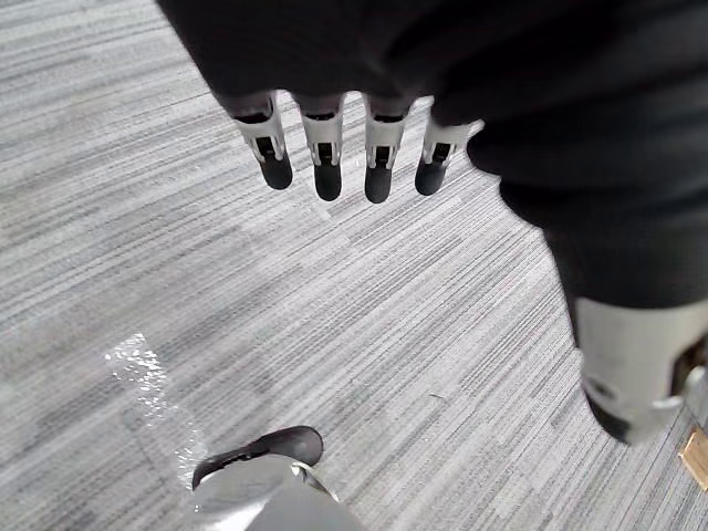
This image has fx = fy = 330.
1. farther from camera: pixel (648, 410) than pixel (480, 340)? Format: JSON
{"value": false}
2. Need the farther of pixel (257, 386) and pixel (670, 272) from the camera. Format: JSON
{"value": "pixel (257, 386)"}
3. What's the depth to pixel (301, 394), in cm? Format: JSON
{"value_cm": 51.1}
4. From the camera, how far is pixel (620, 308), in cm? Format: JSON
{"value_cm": 7.1}
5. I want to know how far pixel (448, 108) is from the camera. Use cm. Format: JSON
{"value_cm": 6.1}
